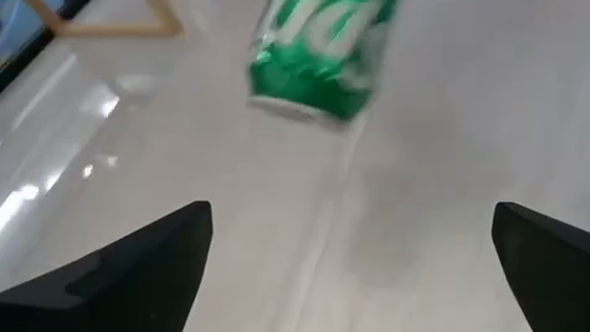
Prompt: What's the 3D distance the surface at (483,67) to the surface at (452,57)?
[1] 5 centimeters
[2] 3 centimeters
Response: 2

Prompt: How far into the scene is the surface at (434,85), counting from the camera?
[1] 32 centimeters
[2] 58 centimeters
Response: 1

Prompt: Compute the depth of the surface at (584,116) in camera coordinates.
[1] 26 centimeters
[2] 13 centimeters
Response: 1

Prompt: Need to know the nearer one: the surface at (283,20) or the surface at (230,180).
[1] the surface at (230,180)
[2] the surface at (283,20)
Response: 2

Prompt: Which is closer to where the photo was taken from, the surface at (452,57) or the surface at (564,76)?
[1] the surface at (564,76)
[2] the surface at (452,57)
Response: 1

